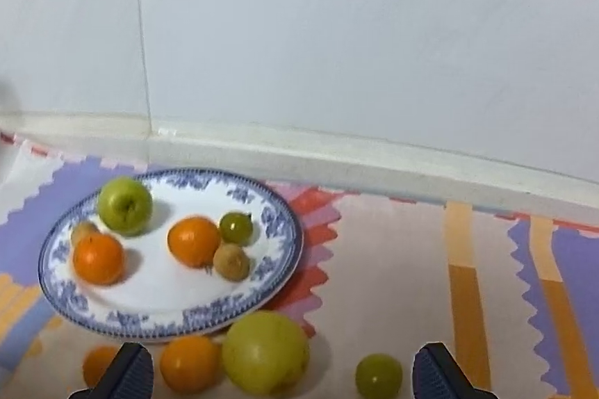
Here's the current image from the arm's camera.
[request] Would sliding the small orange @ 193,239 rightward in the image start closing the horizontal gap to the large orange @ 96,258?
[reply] No.
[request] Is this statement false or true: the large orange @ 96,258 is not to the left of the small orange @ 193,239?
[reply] False.
